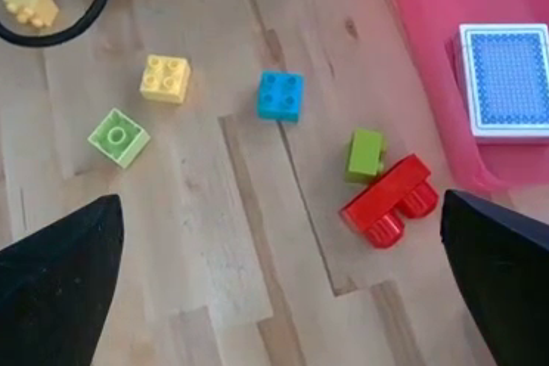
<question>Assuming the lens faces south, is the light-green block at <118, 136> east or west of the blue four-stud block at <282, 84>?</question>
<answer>East</answer>
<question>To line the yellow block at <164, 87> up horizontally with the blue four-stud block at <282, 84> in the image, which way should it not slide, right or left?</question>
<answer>Left</answer>
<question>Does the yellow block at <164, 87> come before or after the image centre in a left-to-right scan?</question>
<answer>Before</answer>
